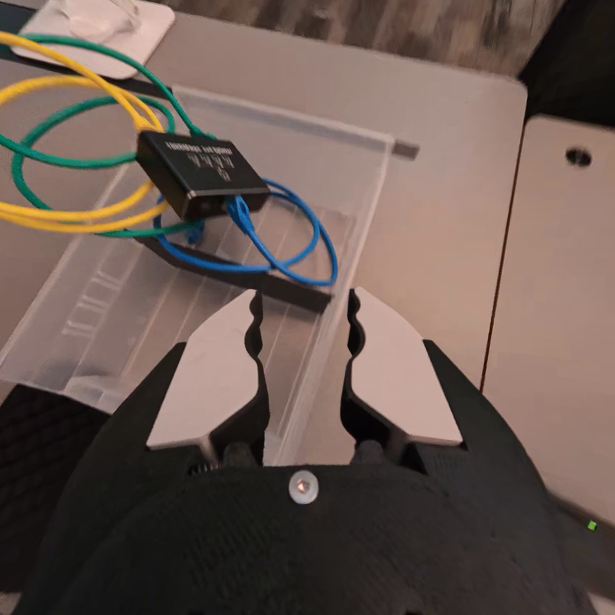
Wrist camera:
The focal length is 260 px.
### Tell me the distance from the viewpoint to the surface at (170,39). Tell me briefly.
Depth: 0.408 m.

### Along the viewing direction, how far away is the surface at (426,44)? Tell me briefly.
Close to 1.392 m.

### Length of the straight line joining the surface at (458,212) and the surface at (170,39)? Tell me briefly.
approx 0.514 m

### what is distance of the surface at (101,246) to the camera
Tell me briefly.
Estimated at 0.216 m.

